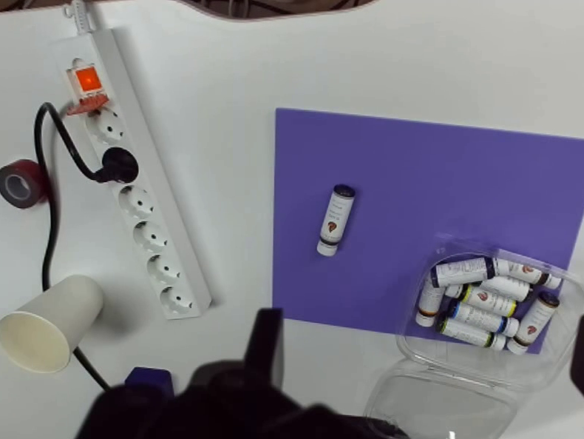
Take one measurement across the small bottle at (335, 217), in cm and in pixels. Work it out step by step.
Real size ≈ 8.3 cm
Opposite edges: (324, 255), (346, 185)
Size in pixels = √((346 − 324)² + (255 − 185)²) = 73 px
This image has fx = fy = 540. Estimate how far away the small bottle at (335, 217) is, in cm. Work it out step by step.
Depth = focal length × real size / size in pixels = 540 × 8.3 / 73 = 61.4 cm
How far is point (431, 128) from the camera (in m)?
0.541
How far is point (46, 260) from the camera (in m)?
0.685
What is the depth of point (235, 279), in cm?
66.3
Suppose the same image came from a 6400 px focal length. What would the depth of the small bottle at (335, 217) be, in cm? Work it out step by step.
Depth = focal length × real size / size in pixels = 6400 × 8.3 / 73 = 727.7 cm
